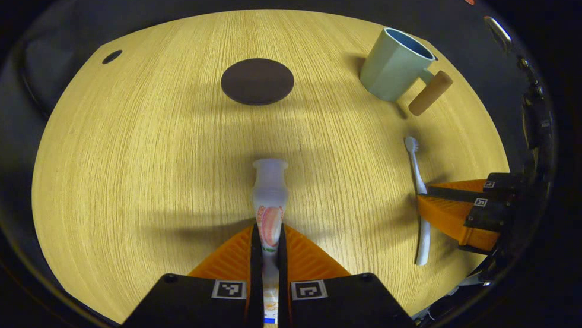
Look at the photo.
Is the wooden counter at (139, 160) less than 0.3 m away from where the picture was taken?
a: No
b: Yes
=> b
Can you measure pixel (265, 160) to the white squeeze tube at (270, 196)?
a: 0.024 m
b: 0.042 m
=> b
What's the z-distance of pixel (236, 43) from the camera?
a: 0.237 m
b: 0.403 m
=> a
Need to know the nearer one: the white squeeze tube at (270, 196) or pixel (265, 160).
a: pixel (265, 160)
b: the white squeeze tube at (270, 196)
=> b
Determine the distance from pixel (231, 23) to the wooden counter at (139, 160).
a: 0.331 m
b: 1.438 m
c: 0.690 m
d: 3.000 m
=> a
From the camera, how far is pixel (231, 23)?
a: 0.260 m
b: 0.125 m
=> a
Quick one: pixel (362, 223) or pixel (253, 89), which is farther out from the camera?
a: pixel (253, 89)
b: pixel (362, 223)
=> a
